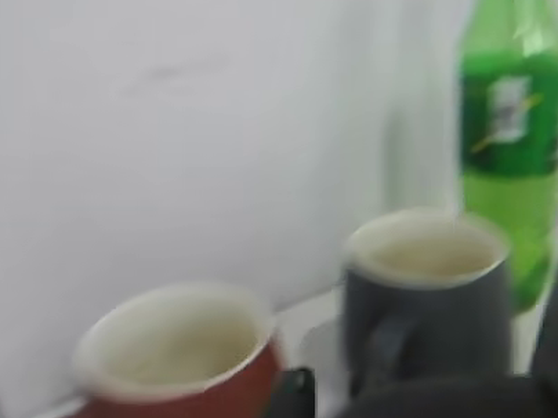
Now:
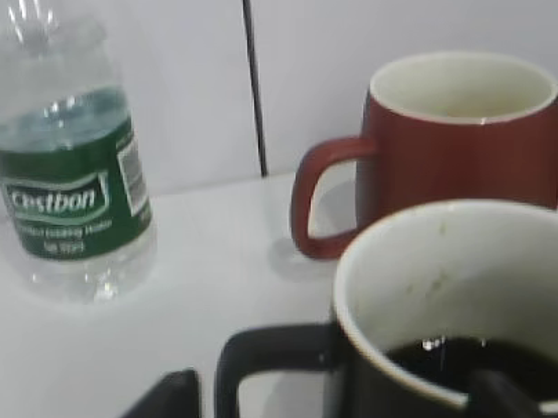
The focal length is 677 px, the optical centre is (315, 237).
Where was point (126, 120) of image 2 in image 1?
out of view
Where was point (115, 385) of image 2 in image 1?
out of view
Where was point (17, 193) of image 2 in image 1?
out of view
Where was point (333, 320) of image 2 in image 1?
out of view
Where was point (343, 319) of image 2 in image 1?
out of view
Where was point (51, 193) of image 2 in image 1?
out of view
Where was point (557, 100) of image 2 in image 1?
[264, 346]
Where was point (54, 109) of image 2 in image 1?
out of view
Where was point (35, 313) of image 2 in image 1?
out of view
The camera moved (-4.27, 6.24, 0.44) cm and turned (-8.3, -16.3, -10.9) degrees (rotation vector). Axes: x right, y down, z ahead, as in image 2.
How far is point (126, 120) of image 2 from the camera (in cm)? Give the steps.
Match in image 1: out of view, so can't triangulate
Depth ≈ 28.6 cm
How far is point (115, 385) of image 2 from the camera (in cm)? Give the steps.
Match in image 1: out of view, so can't triangulate
Depth ≈ 26.6 cm
